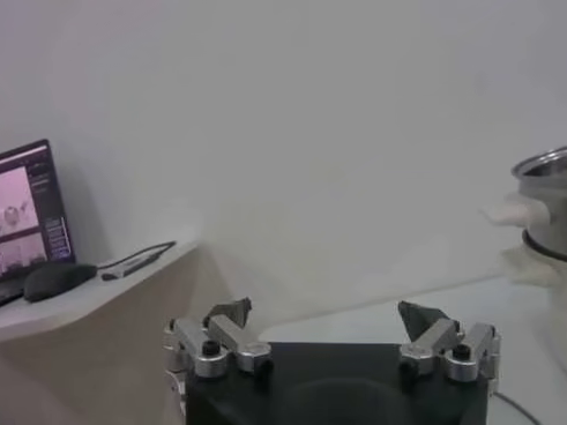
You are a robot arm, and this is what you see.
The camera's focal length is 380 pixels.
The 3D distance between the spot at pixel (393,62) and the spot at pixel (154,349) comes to 74.1 cm.
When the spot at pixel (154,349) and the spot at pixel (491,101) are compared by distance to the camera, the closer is the spot at pixel (491,101).
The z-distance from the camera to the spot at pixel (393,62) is 63.2 cm.
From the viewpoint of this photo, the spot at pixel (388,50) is 63.1 cm away.
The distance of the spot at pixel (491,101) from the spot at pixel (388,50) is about 19.3 cm.
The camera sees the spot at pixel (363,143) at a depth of 66.5 cm.
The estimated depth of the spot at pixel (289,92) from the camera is 67.8 cm.
